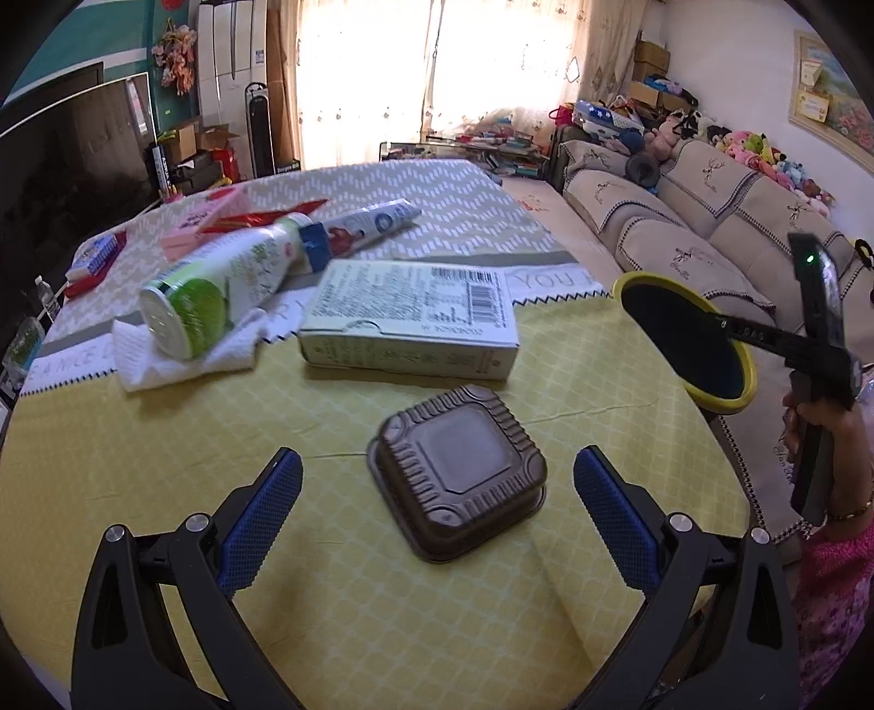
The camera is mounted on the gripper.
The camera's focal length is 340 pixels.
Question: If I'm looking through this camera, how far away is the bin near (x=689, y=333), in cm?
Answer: About 40.4 centimetres.

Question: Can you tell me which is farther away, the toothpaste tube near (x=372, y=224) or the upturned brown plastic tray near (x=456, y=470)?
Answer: The toothpaste tube.

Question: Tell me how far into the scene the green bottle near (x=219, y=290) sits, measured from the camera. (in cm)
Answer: About 15.4 centimetres.

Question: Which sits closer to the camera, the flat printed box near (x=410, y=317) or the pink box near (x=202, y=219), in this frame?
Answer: The flat printed box.

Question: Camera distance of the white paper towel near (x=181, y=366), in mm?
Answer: About 155 millimetres.

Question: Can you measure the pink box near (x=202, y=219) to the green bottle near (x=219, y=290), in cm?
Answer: About 16.8 centimetres.

